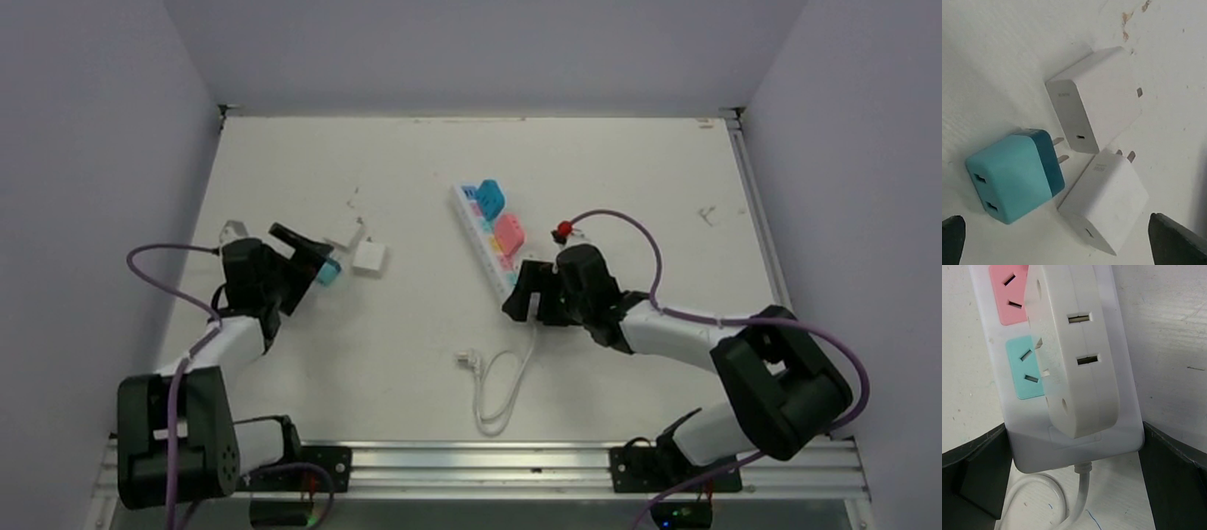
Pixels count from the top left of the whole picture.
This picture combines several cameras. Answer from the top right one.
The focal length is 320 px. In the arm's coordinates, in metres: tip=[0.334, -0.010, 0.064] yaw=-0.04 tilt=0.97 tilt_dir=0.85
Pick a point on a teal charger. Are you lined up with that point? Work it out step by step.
Teal charger: at (1013, 175)
Going straight down, the gripper lands at: (1015, 203)
Error right in the picture ≈ -0.001 m
Error up in the picture ≈ 0.015 m
Picture right, in the arm's axes = (cos(yaw), sin(yaw)) = (cos(-0.04), sin(-0.04)) = (0.999, -0.040)
Picture up, in the arm's axes = (-sin(yaw), cos(yaw)) = (0.040, 0.999)
Move = error right × picture right + error up × picture up = -0.001 × (0.999, -0.040) + 0.015 × (0.040, 0.999) = (0.000, 0.015) m
New position = tip + move = (0.334, -0.010) + (0.000, 0.015) = (0.334, 0.005) m
Length of the move = √(0.000² + 0.015²) = 0.015 m
Lined up (within 0.02 m)? 0.015 < 0.02, so yes
